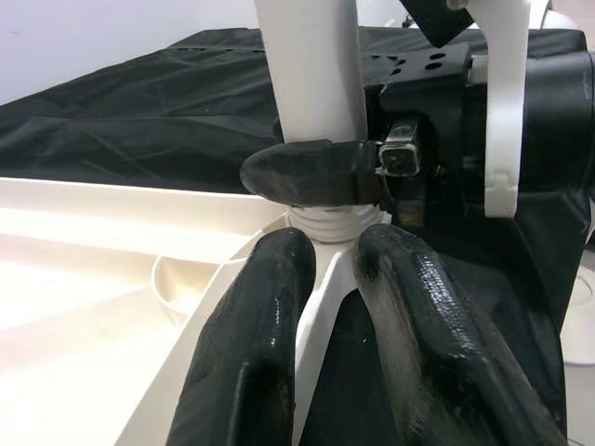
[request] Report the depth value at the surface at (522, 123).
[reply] around 109mm
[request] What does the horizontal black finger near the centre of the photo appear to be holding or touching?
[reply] A white cylindrical post
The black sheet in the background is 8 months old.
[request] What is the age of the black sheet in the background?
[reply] 8 months
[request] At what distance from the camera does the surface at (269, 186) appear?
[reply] around 150mm
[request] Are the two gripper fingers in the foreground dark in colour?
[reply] Yes, both foreground fingers are dark in colour.
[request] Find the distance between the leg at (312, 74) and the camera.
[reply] around 135mm
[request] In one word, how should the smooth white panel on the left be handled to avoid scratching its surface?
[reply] Gently
